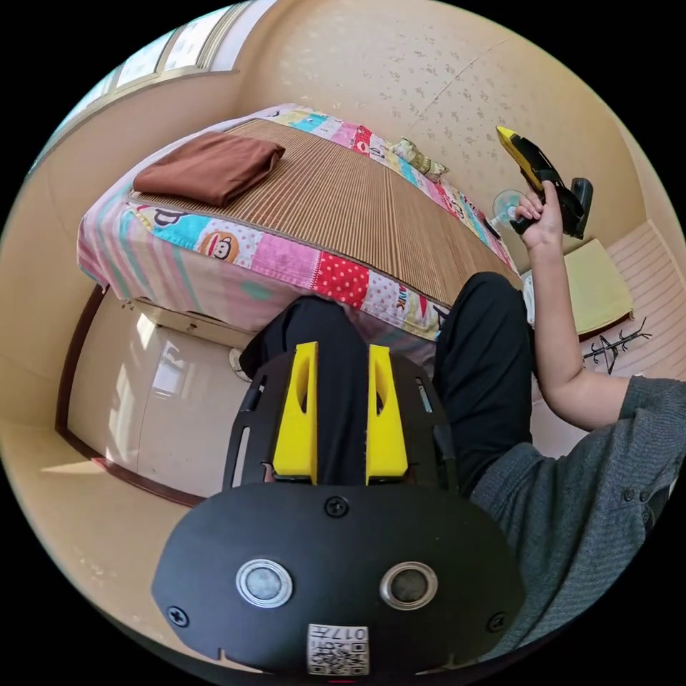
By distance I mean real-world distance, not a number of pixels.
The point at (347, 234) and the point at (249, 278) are 0.262 m apart.
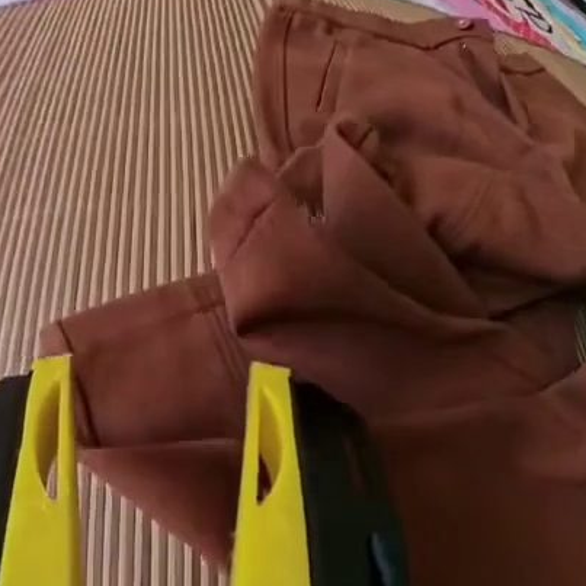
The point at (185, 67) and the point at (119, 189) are 0.170 m apart.
